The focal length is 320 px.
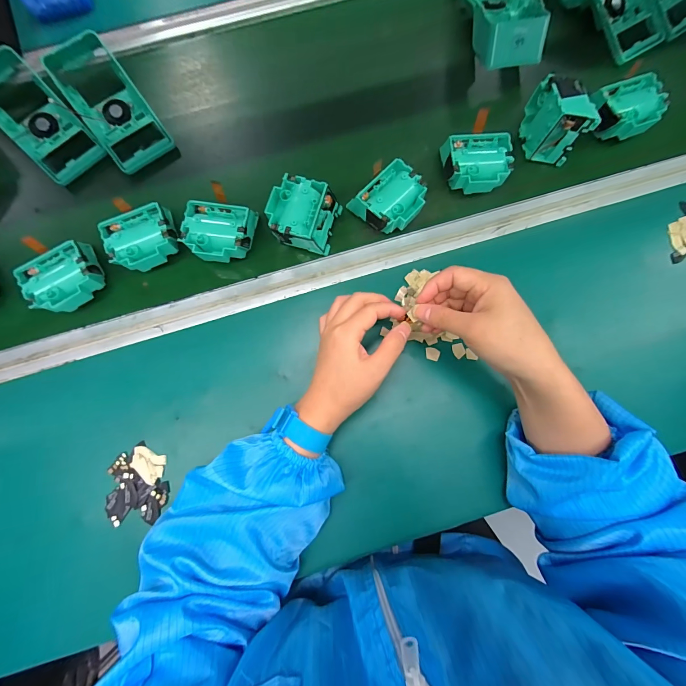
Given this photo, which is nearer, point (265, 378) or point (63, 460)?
point (265, 378)

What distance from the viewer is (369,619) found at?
234mm

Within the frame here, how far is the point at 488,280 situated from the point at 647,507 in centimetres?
23.7

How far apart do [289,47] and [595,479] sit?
0.689 meters

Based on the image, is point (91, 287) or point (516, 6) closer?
point (91, 287)

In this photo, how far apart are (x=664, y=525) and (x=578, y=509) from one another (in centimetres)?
5.8

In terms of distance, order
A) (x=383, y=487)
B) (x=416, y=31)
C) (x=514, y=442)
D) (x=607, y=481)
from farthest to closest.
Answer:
1. (x=416, y=31)
2. (x=383, y=487)
3. (x=514, y=442)
4. (x=607, y=481)

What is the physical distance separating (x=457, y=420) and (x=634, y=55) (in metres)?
0.569

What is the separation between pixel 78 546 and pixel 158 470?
0.239 m

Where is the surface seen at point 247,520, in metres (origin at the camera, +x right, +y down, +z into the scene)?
(-0.082, 0.152, 0.274)

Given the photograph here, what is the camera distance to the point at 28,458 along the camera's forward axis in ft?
1.383

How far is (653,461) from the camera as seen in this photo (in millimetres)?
277

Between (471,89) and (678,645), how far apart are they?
608 millimetres

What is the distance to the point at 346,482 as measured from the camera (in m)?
0.367

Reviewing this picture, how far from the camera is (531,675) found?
19.0 centimetres

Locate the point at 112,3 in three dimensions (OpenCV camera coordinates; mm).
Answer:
(-400, -592, 553)

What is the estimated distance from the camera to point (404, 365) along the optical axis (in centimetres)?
38.0

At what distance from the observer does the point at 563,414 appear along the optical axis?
27.9 cm

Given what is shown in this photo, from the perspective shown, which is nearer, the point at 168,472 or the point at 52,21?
the point at 168,472

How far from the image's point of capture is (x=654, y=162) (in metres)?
0.416

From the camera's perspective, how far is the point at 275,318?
1.280ft

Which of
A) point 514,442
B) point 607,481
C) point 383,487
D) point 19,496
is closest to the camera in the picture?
point 607,481

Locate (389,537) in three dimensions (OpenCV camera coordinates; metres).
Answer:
(0.054, 0.227, 0.373)
